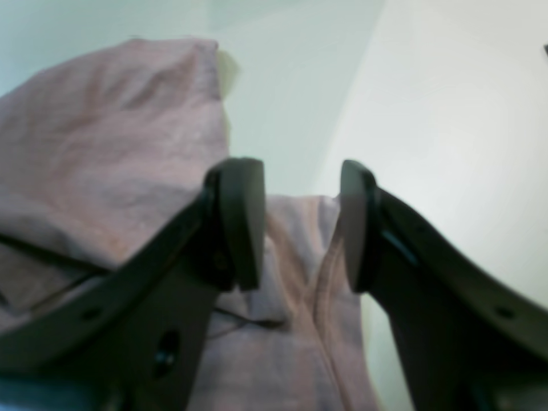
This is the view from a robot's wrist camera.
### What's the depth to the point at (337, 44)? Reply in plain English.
The depth of the point at (337, 44) is 0.256 m.

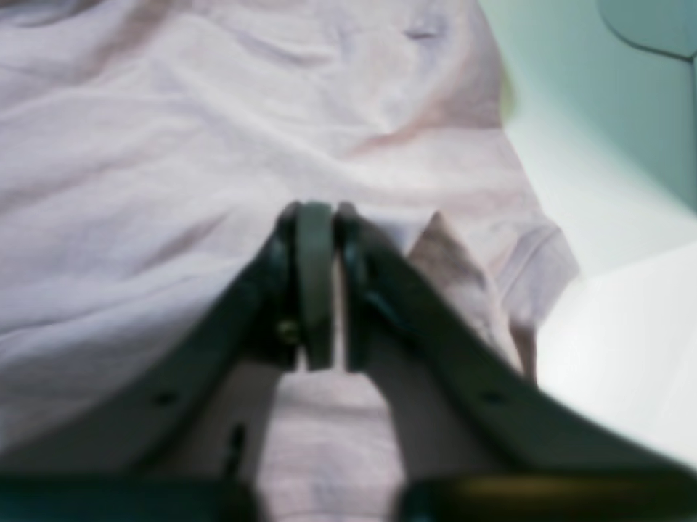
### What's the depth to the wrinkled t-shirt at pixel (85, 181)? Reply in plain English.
The depth of the wrinkled t-shirt at pixel (85, 181) is 0.178 m.

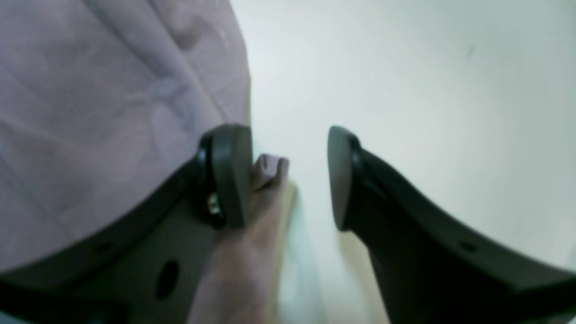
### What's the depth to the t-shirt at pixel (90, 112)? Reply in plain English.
The depth of the t-shirt at pixel (90, 112) is 0.145 m.

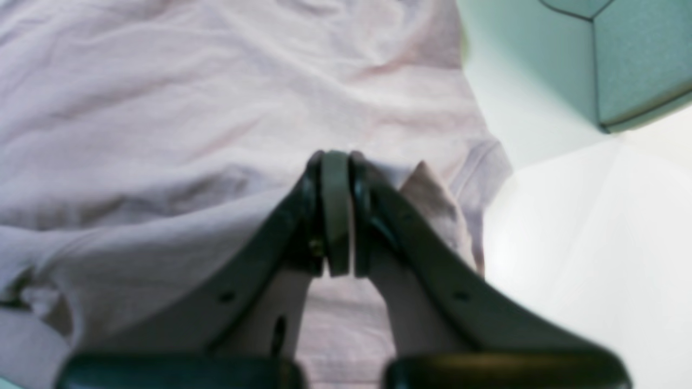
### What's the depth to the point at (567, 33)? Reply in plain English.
The depth of the point at (567, 33) is 0.251 m.

